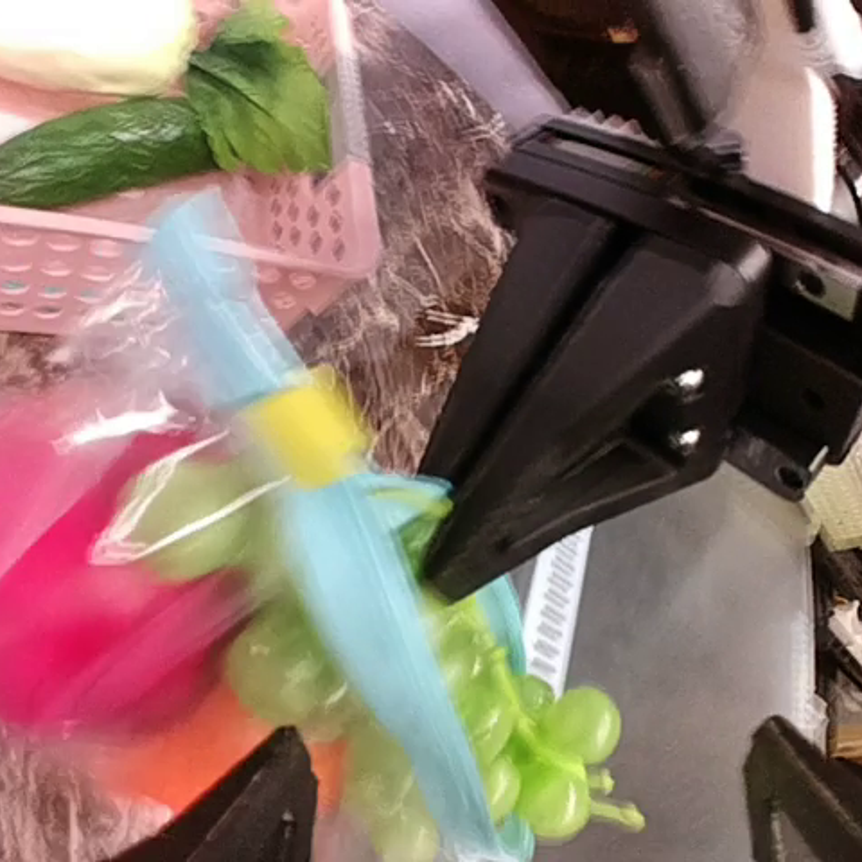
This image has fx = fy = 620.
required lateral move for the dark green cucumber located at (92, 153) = left
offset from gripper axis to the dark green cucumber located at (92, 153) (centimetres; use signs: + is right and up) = (-17.9, 11.4)
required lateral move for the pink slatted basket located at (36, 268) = left
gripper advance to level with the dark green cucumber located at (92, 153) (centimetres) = 16.0
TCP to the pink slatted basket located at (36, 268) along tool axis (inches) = 3.8
